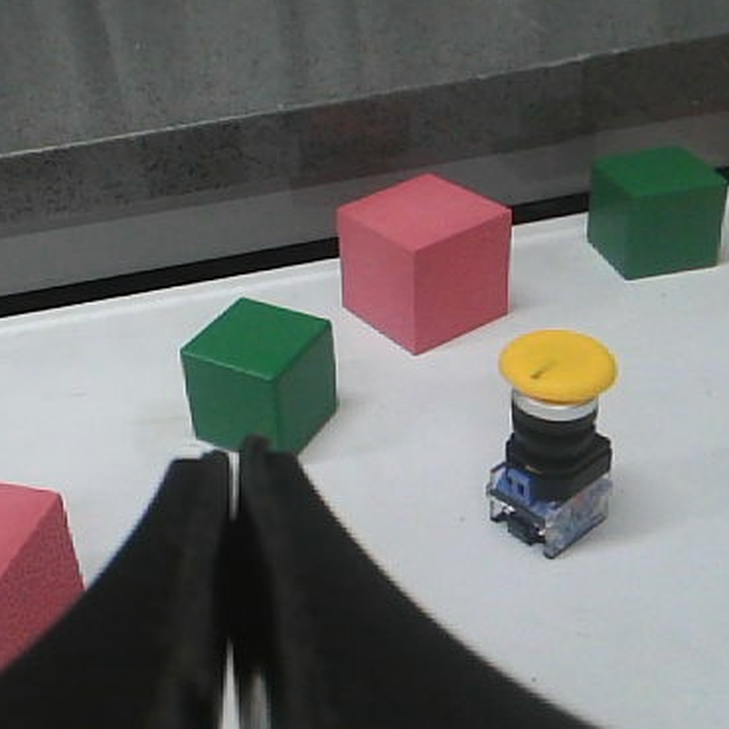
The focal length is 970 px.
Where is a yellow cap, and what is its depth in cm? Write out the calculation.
Location: (548, 366)
Edge pixels: (500, 367), (615, 367)
Apparent size = 615 - 500 = 115 px
True size: about 3.7 cm
Distance = focal length * true size / apparent size = 970 * 3.7 / 115 = 31.2 cm
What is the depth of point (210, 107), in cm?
53.4
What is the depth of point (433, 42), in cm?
58.5
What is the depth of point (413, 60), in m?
0.563
